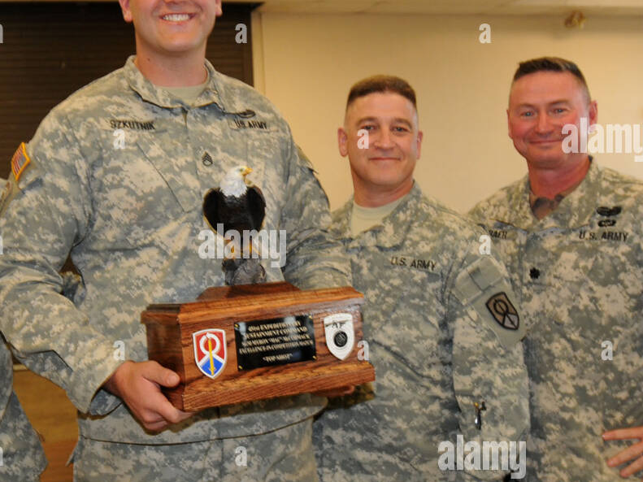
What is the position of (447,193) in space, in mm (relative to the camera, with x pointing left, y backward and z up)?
(-1371, -9551, 521)

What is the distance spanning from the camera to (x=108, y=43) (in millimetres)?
8060

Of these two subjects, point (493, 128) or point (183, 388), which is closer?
point (183, 388)

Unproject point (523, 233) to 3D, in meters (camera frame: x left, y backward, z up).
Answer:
(-0.53, -2.31, 0.02)

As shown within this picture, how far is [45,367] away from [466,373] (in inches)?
40.4

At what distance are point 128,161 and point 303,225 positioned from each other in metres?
0.43

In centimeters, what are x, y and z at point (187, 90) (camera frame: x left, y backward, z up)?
(28, -176, 31)

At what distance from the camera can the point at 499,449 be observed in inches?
79.0

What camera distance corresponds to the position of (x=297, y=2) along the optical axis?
27.5 feet

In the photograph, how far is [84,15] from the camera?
26.2 ft

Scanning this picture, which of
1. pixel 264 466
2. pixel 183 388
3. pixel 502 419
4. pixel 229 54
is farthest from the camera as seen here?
pixel 229 54

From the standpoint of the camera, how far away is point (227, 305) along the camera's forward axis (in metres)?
1.44

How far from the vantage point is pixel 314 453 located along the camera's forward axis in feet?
6.54

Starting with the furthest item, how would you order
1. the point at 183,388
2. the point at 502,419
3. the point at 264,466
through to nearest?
the point at 502,419, the point at 264,466, the point at 183,388

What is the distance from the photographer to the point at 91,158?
5.33 feet

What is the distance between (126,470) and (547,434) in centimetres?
112

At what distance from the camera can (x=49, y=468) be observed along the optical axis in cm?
271

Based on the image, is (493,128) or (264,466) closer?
(264,466)

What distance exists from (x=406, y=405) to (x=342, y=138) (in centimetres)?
75

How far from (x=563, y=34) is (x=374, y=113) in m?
8.47

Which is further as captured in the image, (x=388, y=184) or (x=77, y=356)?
(x=388, y=184)

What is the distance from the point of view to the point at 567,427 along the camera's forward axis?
2169mm

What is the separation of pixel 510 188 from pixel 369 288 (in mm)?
558
